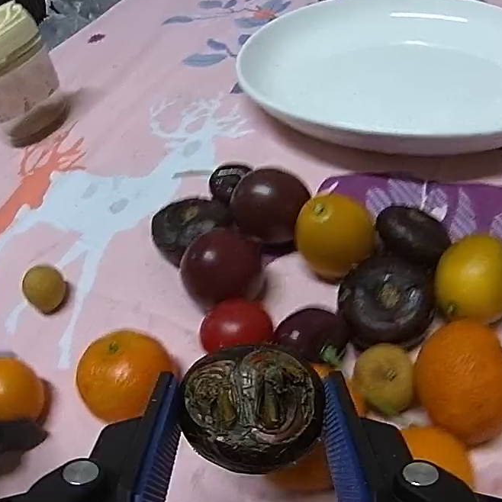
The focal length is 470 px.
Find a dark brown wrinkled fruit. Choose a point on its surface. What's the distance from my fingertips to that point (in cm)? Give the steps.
Where the fingertips would meet: at (256, 395), depth ≈ 12.9 cm
Dark brown wrinkled fruit: at (251, 402), depth ≈ 10.3 cm
Forward = object depth - fingertip depth = 10.3 - 12.9 = -2.6 cm
Right of the fingertips ≈ -0.1 cm
Down from the fingertips ≈ -0.6 cm
Distance = sqrt(forward^2 + right^2 + down^2) = sqrt((-2.6)^2 + (-0.1)^2 + (-0.6)^2) = 2.7 cm
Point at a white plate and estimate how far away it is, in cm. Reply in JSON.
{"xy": [387, 72], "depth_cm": 33.4}
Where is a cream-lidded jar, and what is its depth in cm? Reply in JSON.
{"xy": [1, 54], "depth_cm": 32.5}
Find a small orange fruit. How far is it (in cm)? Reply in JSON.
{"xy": [120, 368], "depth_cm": 17.9}
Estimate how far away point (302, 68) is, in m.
0.357
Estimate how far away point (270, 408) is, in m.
0.102
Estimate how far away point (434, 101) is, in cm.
29.6
